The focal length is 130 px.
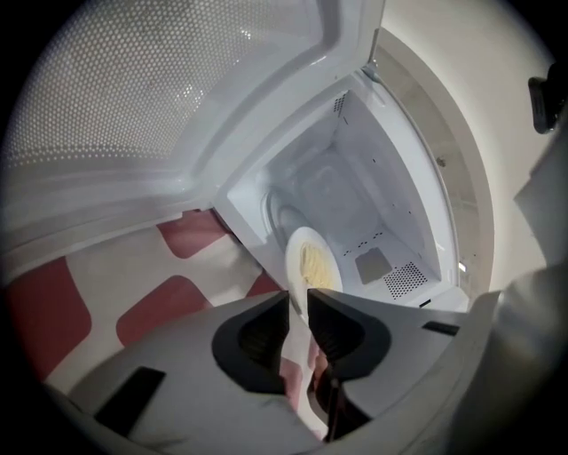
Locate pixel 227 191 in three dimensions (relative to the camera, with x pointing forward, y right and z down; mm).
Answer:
(148, -77, -38)

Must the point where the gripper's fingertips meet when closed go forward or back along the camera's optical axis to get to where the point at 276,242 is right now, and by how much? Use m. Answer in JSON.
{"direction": "forward", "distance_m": 0.073}

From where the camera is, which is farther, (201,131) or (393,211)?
(393,211)

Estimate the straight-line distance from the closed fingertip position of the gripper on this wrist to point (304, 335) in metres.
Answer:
0.14

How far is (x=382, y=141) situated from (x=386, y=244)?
0.26m

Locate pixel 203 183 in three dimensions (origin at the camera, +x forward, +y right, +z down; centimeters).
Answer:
(11.2, -8.5, -3.9)

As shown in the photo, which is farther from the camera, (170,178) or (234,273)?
(234,273)

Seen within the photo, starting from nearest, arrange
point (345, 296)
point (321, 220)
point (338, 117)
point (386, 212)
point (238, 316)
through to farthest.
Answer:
1. point (238, 316)
2. point (345, 296)
3. point (338, 117)
4. point (386, 212)
5. point (321, 220)

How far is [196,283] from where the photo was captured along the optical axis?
0.364ft

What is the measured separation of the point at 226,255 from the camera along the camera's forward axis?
160 millimetres

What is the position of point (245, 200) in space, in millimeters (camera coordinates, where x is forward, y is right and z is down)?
(179, -66, -32)

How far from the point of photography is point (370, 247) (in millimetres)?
324

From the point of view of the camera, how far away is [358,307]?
0.06 m

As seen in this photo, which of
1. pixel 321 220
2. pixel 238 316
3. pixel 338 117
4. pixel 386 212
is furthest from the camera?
pixel 321 220

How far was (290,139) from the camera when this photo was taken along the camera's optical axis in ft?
0.44

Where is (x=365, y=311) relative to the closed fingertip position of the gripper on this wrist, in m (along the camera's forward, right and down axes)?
(-0.050, 0.032, -0.005)

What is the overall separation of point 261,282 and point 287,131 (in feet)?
0.63

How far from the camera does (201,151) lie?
0.09 metres

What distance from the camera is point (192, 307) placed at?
95 mm

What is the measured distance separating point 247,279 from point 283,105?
0.19m

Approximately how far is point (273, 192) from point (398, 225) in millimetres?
284

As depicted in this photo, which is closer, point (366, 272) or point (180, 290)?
point (180, 290)

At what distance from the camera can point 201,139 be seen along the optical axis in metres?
0.08

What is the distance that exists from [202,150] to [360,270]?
345 mm

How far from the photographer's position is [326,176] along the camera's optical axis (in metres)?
0.35

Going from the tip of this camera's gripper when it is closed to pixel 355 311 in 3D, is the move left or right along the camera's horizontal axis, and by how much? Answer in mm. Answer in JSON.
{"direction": "right", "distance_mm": 27}

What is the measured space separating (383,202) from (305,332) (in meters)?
0.32
